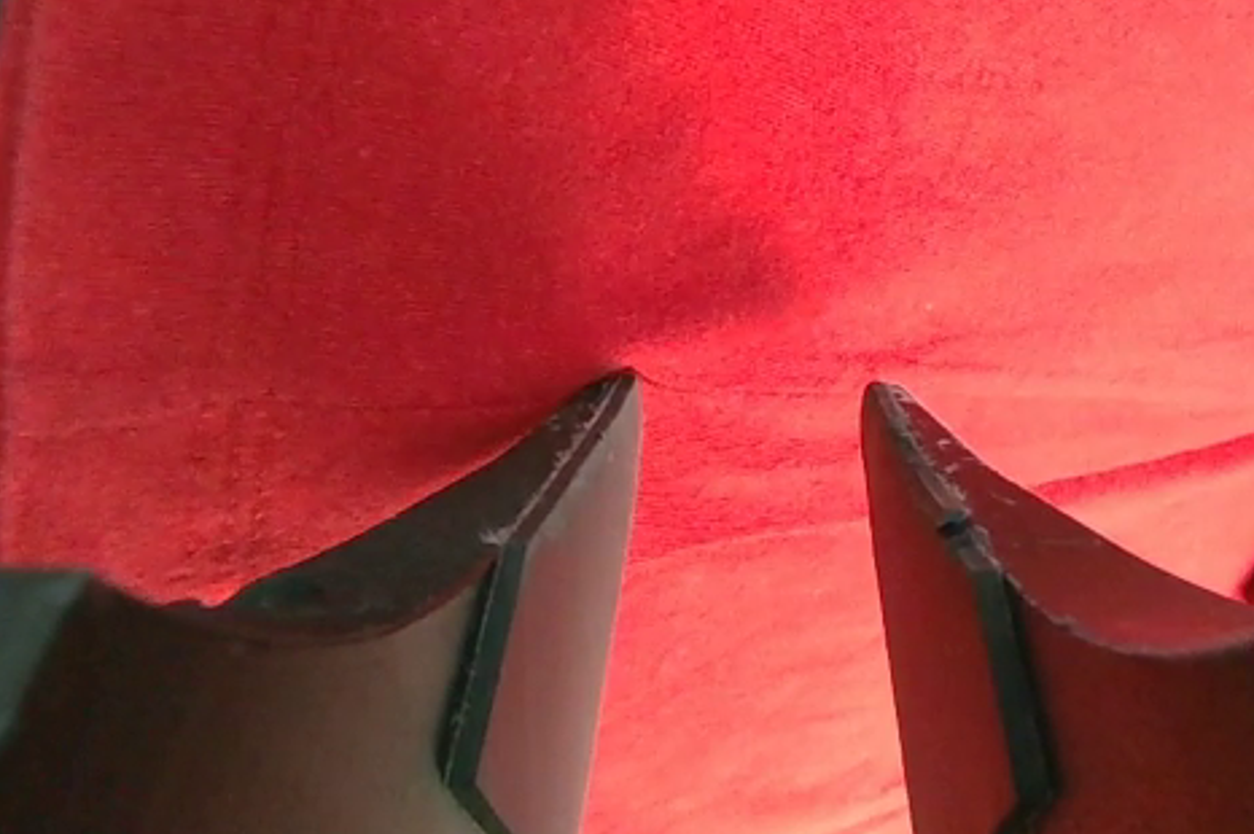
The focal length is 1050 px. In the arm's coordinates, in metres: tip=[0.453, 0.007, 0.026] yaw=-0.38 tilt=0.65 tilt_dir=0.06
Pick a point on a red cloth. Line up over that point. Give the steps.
Red cloth: pixel (509, 20)
Spot straight below the gripper: (712, 371)
Error right in the image ≈ -0.025 m
Error up in the image ≈ 0.059 m
Image right, in the arm's axes = (cos(yaw), sin(yaw)) = (cos(-0.38), sin(-0.38)) = (0.929, -0.371)
Image up, in the arm's axes = (-sin(yaw), cos(yaw)) = (0.371, 0.929)
Move = error right × image right + error up × image up = -0.025 × (0.929, -0.371) + 0.059 × (0.371, 0.929) = (-0.001, 0.064) m
Target = tip + move = (0.453, 0.007) + (-0.001, 0.064) = (0.452, 0.071) m
Distance to move = √((-0.001)² + 0.064²) = 0.064 m
Lined up already (within 0.02 m)? 0.064 ≥ 0.02, so no
